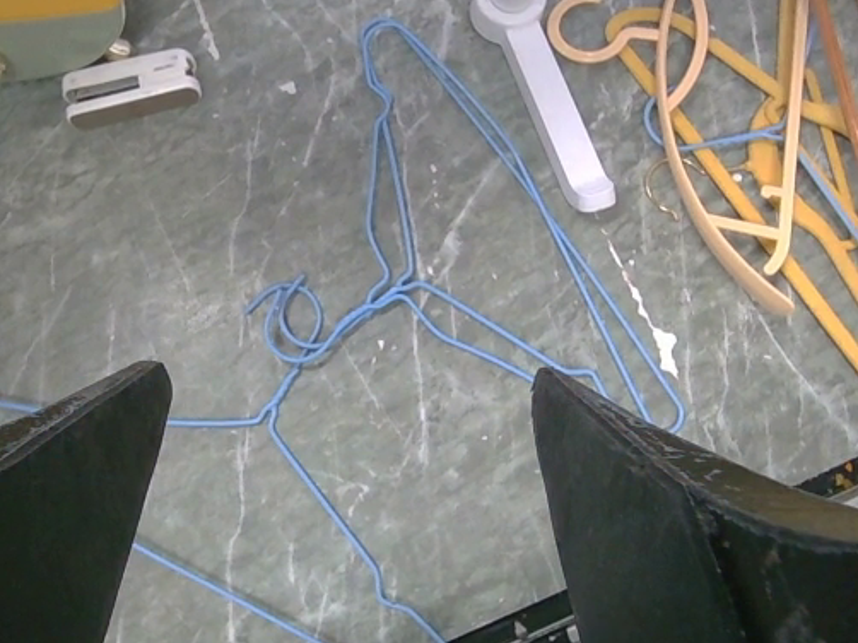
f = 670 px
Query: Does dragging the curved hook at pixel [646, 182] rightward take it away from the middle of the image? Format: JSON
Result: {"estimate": "yes"}
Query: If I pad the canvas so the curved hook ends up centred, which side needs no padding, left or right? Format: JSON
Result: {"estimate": "left"}
